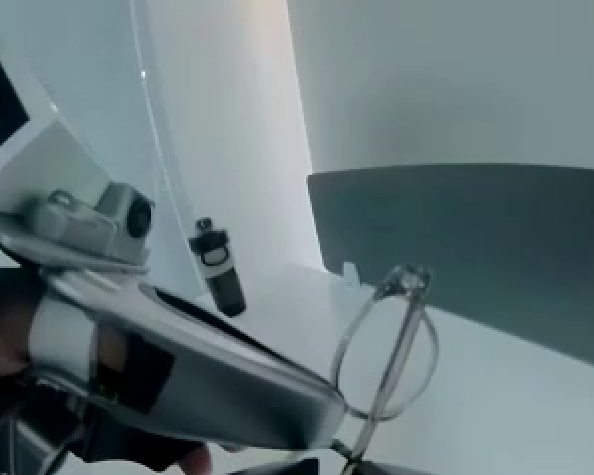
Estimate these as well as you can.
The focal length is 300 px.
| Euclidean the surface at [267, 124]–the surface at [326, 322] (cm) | 65.0 |
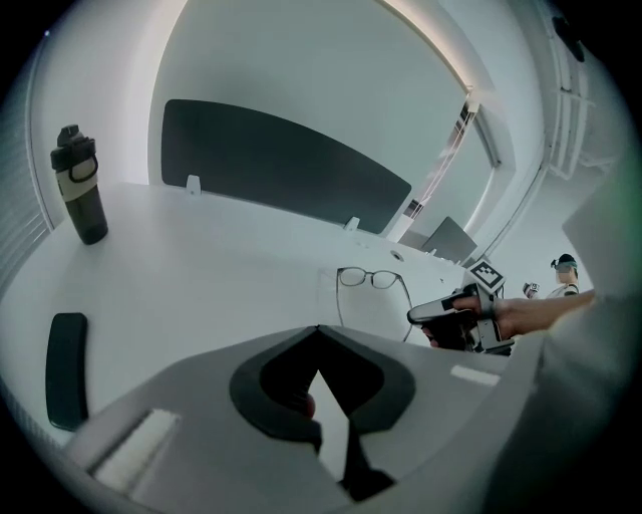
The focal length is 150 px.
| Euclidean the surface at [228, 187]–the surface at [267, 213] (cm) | 13.9 |
